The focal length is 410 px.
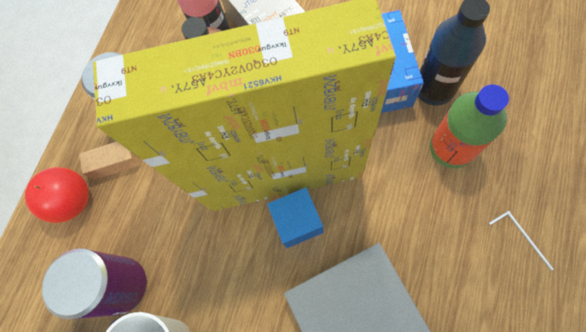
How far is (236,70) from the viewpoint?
28.6 cm

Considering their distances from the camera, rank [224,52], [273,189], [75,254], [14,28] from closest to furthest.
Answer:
[224,52] → [75,254] → [273,189] → [14,28]

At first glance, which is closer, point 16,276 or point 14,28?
point 16,276

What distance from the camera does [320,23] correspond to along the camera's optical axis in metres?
0.292

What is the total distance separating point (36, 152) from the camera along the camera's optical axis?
4.951 feet

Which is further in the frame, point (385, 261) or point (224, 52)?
point (385, 261)

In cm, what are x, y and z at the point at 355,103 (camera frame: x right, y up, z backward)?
(5.2, 5.2, -33.5)

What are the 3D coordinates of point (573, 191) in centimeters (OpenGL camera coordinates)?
(36.8, -3.3, -53.1)

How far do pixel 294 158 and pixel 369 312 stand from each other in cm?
20.0

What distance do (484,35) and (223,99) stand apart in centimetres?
33.9

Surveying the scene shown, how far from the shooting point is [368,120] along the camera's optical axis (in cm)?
37.5

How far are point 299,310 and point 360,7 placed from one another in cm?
33.8

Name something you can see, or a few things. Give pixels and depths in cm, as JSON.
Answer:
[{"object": "bottle", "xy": [470, 126], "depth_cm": 45.0}, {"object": "hex key", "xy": [524, 234], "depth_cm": 51.7}, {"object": "can", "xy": [92, 284], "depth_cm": 43.7}, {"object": "box", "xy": [253, 104], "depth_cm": 29.9}]

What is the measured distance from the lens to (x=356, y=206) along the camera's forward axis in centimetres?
54.9

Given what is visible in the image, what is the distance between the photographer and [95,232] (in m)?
0.569

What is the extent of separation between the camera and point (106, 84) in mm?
292

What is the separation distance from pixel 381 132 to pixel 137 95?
37.6 cm

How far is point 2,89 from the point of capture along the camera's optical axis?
63.29 inches
